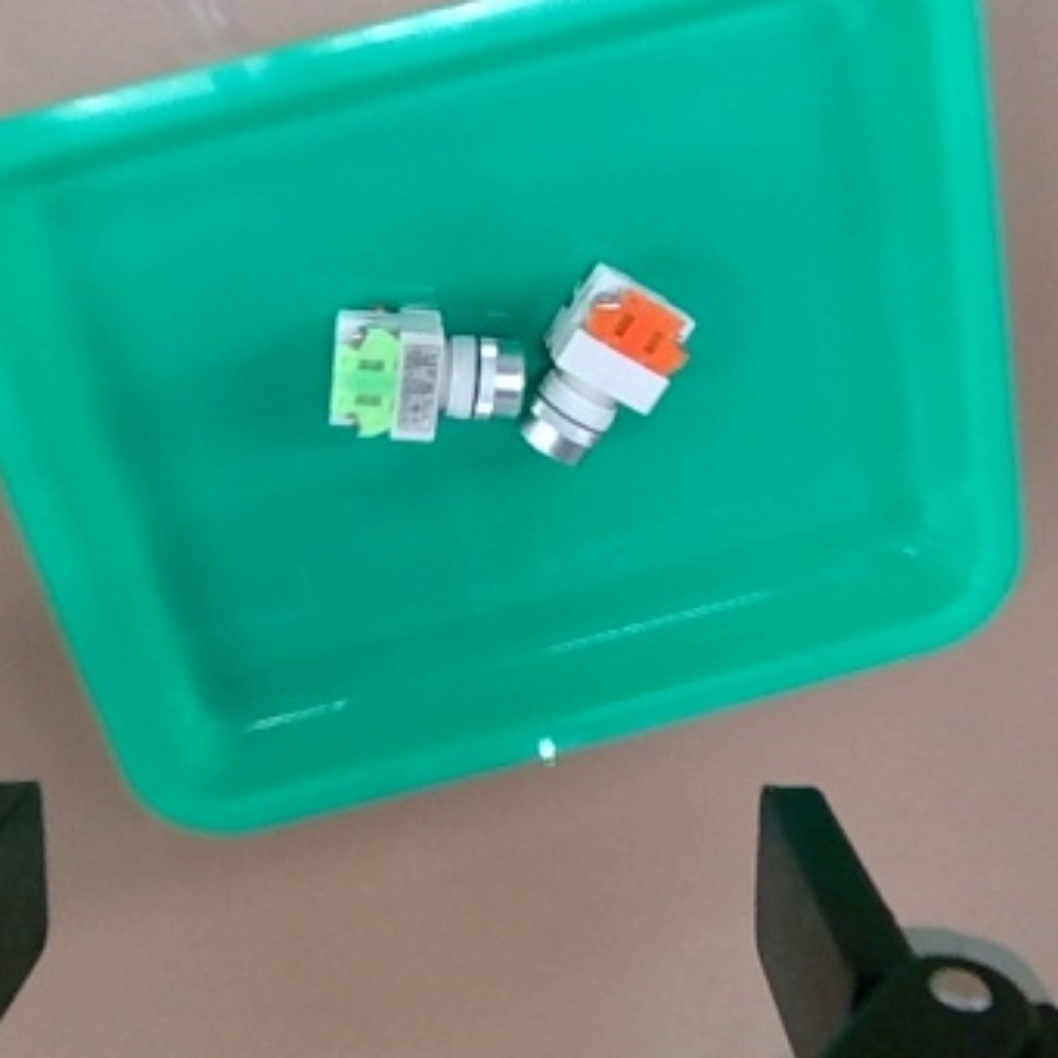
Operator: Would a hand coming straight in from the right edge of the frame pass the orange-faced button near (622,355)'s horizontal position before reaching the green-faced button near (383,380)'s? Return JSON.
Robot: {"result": "yes"}
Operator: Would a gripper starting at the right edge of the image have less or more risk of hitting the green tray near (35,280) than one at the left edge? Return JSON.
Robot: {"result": "less"}
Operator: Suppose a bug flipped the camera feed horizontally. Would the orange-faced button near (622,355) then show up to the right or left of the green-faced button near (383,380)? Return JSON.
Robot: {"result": "left"}
